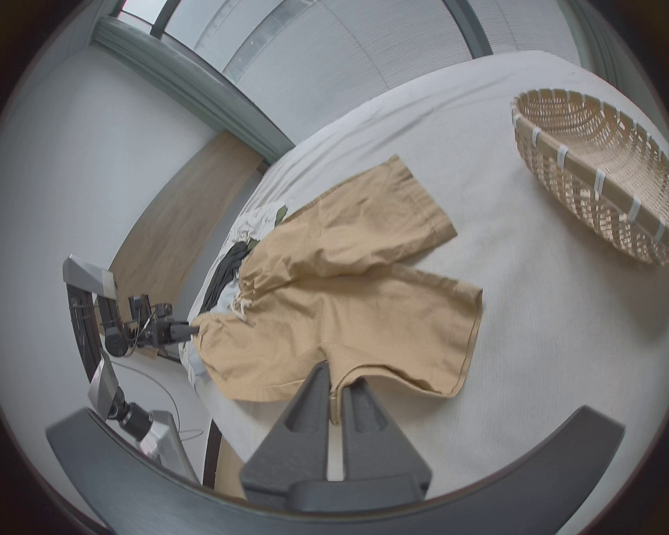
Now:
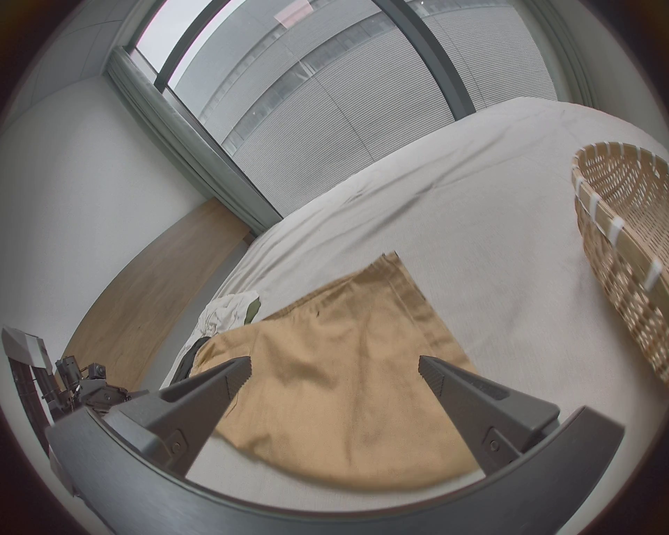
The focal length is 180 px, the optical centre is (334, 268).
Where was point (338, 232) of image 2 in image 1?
[353, 147]
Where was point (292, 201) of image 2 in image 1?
[304, 128]
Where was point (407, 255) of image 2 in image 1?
[405, 156]
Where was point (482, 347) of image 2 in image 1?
[446, 199]
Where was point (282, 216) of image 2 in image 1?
[295, 143]
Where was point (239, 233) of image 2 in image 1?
[252, 163]
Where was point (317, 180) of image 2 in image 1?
[330, 107]
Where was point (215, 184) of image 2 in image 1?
[226, 117]
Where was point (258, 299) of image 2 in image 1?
[285, 206]
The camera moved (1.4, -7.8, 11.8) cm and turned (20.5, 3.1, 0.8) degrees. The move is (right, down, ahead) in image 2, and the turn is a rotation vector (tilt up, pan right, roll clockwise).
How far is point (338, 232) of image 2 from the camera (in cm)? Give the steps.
In image 1: (353, 147)
Lens distortion: too large to triangulate
Depth ≈ 44.7 cm
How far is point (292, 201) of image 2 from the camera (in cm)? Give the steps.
In image 1: (304, 128)
Lens distortion: too large to triangulate
Depth ≈ 122.3 cm
